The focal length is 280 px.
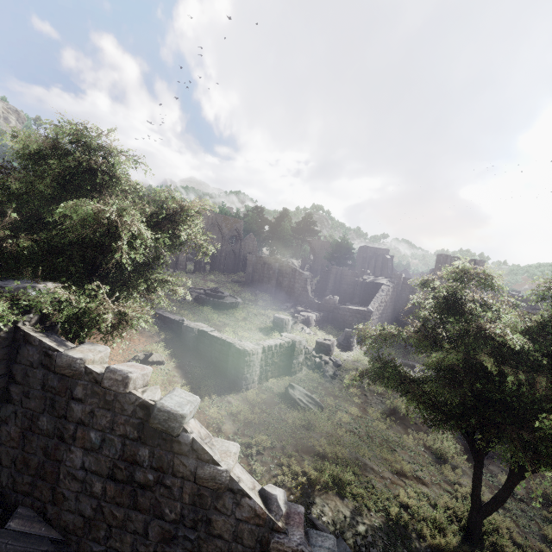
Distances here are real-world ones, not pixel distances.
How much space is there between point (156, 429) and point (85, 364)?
2130 mm

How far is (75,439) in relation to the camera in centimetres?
598

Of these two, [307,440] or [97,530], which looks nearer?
[97,530]

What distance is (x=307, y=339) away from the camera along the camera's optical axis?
26781 mm

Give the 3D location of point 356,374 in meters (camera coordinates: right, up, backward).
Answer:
(3.28, -4.01, -11.21)

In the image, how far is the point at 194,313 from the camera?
25.3 meters

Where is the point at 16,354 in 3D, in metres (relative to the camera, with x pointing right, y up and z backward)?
(-5.85, -1.78, -6.23)

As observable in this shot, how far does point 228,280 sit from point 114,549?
36440 millimetres

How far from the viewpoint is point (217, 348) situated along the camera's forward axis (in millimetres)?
17203

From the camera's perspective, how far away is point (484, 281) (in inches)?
335

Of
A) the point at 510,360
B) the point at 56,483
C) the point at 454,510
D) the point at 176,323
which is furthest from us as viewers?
the point at 176,323

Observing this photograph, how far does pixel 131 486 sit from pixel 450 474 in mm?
14100

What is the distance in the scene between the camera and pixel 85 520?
5.94 m

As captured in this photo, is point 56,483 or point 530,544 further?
point 530,544

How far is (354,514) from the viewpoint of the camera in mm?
9508

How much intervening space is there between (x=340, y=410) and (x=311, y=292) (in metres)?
23.0

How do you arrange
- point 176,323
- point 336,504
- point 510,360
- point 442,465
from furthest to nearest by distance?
point 176,323, point 442,465, point 336,504, point 510,360

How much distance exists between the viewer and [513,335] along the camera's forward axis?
7.08 meters

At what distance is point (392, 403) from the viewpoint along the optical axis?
57.1ft

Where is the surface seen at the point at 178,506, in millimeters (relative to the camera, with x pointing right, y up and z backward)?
(-1980, -4709, -5633)

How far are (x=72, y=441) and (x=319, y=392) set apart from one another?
569 inches

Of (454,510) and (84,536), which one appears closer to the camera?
(84,536)

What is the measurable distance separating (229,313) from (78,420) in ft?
72.9
